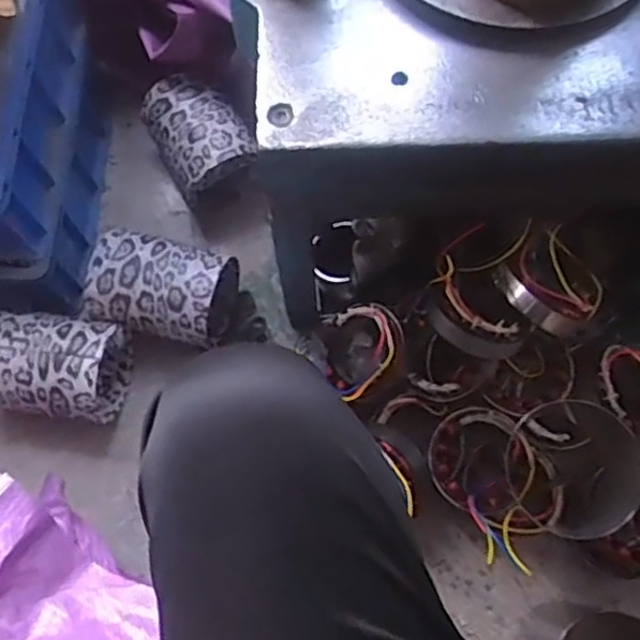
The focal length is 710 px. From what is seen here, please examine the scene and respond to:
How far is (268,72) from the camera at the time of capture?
57.6cm

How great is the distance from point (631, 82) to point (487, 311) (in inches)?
12.90

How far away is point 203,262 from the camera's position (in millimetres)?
875

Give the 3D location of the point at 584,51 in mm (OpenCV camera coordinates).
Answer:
(220, -222, 574)

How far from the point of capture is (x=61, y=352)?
0.835 metres

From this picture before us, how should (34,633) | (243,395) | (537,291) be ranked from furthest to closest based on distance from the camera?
(537,291)
(34,633)
(243,395)

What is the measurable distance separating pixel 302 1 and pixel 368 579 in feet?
1.500

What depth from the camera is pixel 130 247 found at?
88.2 cm

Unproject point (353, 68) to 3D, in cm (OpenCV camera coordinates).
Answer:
(2.8, -20.9, 57.4)

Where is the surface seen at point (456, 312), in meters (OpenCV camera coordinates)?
(0.152, -0.010, 0.794)

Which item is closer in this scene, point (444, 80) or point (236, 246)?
point (444, 80)

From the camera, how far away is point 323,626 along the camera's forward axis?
426 mm

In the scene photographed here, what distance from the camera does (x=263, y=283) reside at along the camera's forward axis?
1.000m

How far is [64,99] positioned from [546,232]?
632mm

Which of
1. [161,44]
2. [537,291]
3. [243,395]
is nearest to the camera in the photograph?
[243,395]

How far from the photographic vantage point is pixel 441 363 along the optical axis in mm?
885

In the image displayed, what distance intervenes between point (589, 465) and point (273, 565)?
526 mm

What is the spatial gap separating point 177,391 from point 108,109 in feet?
2.441

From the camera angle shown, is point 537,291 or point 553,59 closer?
point 553,59

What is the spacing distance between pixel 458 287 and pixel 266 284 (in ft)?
0.977

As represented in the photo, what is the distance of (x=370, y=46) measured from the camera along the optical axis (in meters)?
0.582

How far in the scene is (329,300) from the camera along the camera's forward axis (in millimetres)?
928

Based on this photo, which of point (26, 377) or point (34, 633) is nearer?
point (34, 633)
